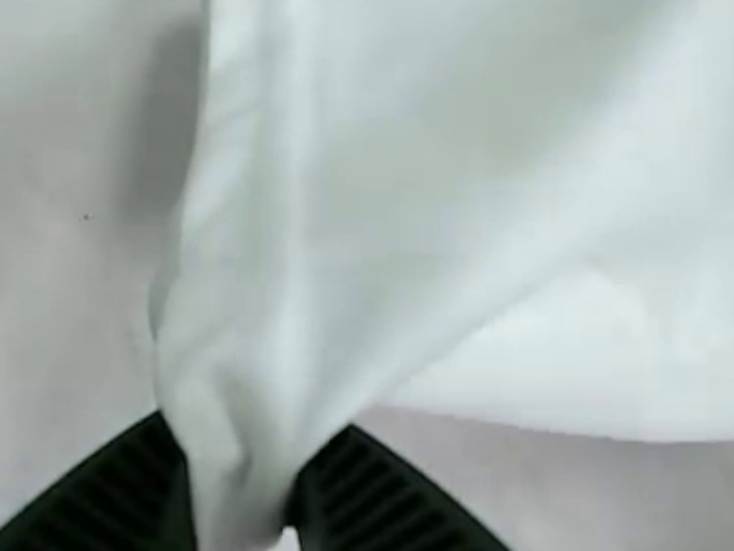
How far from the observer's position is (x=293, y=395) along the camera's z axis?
125 mm

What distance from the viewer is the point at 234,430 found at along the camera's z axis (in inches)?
4.77

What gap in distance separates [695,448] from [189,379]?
14.5cm

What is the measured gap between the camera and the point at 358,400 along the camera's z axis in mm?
130

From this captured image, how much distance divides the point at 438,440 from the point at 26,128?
0.408 ft

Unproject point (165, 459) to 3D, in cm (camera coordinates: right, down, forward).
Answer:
(-2.6, 2.4, 11.3)

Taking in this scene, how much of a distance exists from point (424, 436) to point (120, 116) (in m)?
0.11

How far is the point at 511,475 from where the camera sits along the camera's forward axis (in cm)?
21.8

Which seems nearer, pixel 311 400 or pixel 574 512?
pixel 311 400

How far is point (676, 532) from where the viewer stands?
0.723 feet

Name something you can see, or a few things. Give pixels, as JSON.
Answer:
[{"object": "white shirt", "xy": [556, 187]}]

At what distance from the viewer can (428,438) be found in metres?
0.21

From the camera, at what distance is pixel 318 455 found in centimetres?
12.1

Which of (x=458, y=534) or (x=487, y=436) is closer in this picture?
(x=458, y=534)

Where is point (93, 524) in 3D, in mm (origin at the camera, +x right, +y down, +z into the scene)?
(-31, 28, 99)

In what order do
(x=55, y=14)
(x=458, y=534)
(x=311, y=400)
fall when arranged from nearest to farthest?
(x=458, y=534) → (x=311, y=400) → (x=55, y=14)

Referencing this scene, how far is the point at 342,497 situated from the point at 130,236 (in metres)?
0.12

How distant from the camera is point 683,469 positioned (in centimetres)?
22.0
